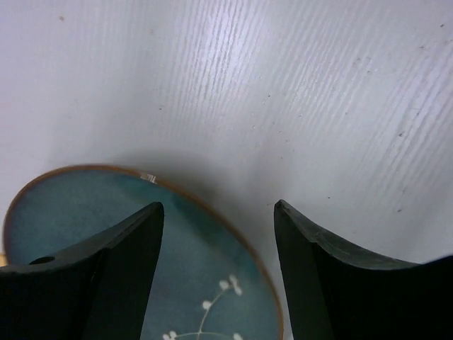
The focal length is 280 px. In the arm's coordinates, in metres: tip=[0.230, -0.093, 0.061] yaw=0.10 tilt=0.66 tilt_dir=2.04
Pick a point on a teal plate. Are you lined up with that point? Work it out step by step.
Teal plate: at (211, 292)
Going straight down, the gripper lands at: (238, 184)
Error right in the image ~ -0.012 m
Error up in the image ~ -0.067 m
Image right, in the arm's axes = (cos(yaw), sin(yaw)) = (cos(0.10), sin(0.10)) = (0.995, 0.100)
Image up, in the arm's axes = (-sin(yaw), cos(yaw)) = (-0.100, 0.995)
Move = error right * image right + error up * image up = -0.012 * (0.995, 0.100) + (-0.067) * (-0.100, 0.995) = (-0.005, -0.068) m
Target = tip + move = (0.230, -0.093) + (-0.005, -0.068) = (0.225, -0.161) m
Distance to move = sqrt((-0.005)**2 + (-0.068)**2) = 0.068 m
Lined up (within 0.02 m)? 0.068 >= 0.02, so no
